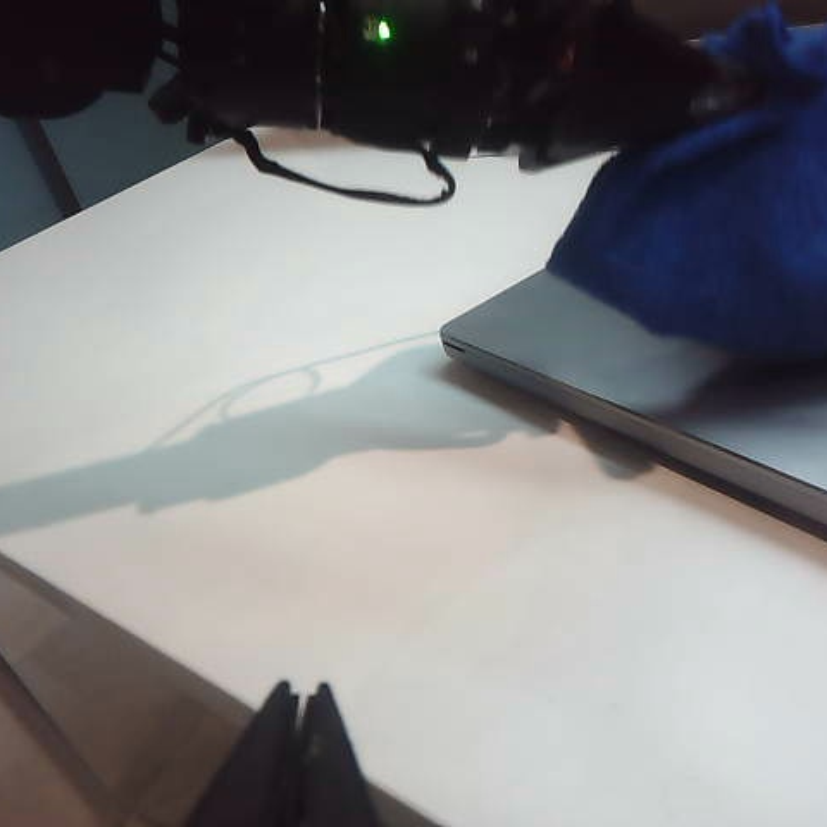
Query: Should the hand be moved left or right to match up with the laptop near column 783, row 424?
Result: right
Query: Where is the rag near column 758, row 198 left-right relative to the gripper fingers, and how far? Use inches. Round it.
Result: right 5 in
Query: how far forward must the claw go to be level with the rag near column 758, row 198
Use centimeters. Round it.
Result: around 21 cm
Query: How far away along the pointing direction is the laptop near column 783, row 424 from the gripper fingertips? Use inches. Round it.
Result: around 7 in
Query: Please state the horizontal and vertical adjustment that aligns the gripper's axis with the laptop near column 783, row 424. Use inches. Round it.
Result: right 6 in; down 3 in
